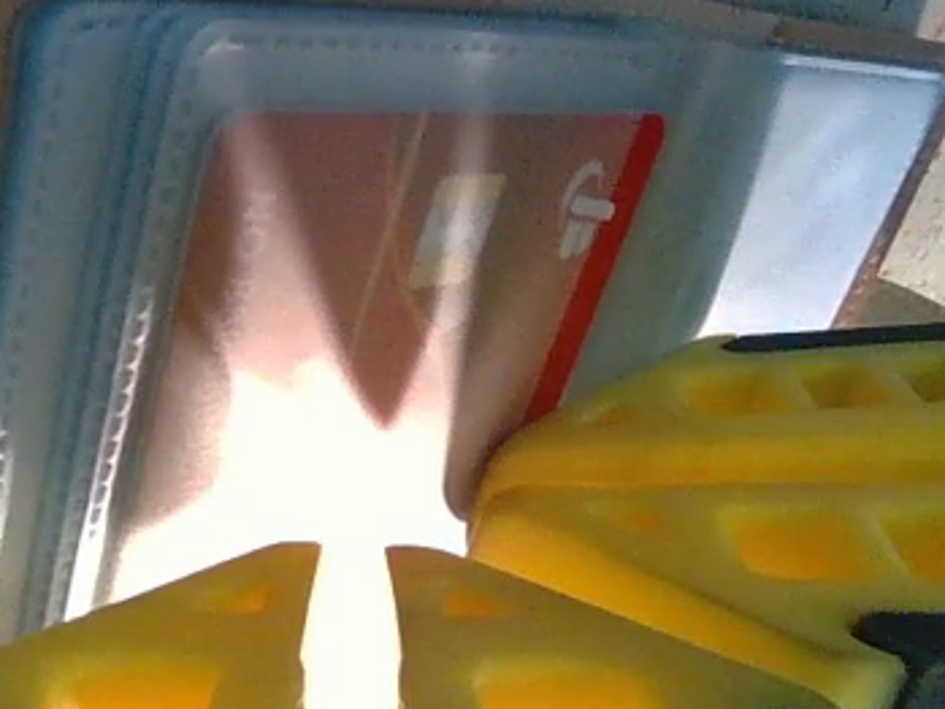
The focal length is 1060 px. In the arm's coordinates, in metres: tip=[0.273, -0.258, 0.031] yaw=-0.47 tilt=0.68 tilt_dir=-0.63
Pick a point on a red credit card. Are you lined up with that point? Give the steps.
Red credit card: at (393, 242)
Where the gripper would land if lowered vertically: (284, 526)
Offset right in the image ≈ 0.012 m
Offset up in the image ≈ 0.029 m
Image right, in the arm's axes = (cos(yaw), sin(yaw)) = (cos(-0.47), sin(-0.47)) = (0.892, -0.453)
Image up, in the arm's axes = (-sin(yaw), cos(yaw)) = (0.453, 0.892)
Move = offset right * image right + offset up * image up = 0.012 * (0.892, -0.453) + 0.029 * (0.453, 0.892) = (0.024, 0.020) m
Target = tip + move = (0.273, -0.258) + (0.024, 0.020) = (0.297, -0.238) m
Distance to move = sqrt(0.024^2 + 0.020^2) = 0.031 m
Lined up (within 0.02 m)? 0.031 >= 0.02, so no
